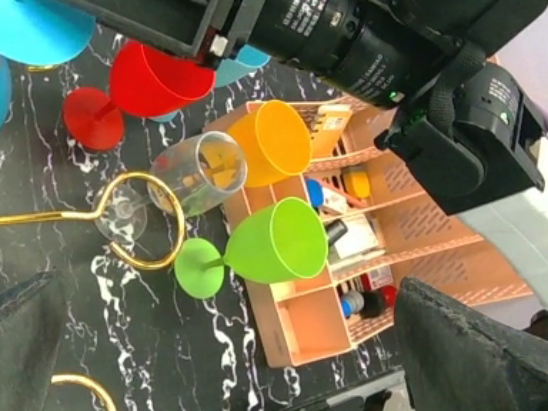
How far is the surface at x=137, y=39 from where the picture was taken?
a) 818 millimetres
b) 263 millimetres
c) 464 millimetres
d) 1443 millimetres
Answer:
b
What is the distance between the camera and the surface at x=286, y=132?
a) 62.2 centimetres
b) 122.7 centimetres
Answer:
a
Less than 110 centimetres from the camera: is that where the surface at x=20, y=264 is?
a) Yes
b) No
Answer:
a
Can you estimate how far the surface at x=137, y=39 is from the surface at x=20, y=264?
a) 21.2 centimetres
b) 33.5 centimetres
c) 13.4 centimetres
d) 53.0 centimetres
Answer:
b
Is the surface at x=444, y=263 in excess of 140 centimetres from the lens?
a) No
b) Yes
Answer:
a
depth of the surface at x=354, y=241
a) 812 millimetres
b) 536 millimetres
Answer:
a
